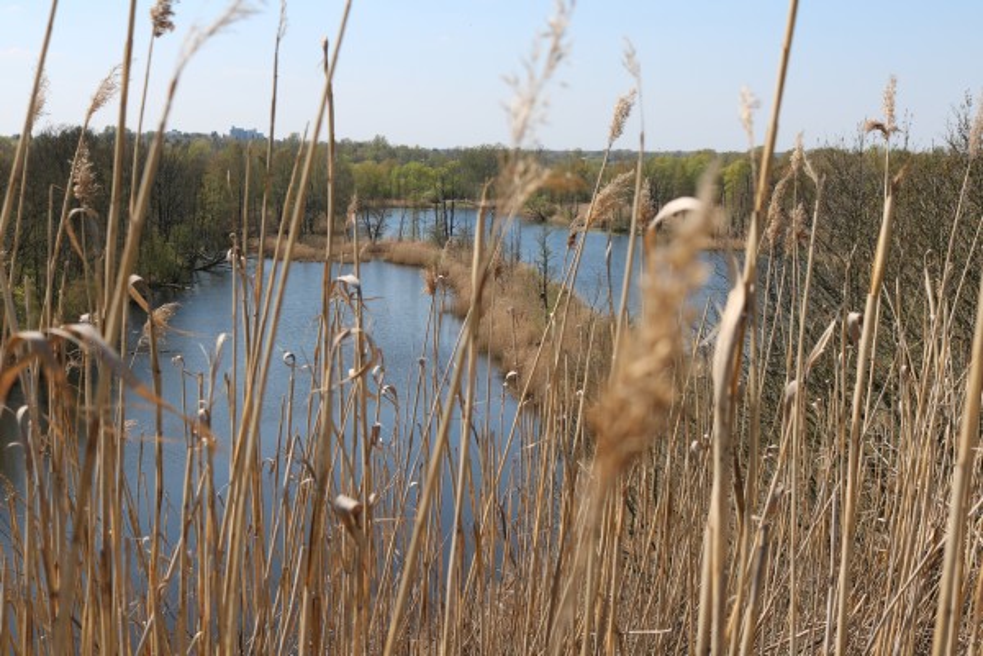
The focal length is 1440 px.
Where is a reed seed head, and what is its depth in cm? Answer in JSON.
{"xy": [651, 351], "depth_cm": 118.1}
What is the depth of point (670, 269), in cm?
117.6
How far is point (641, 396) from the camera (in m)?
1.184
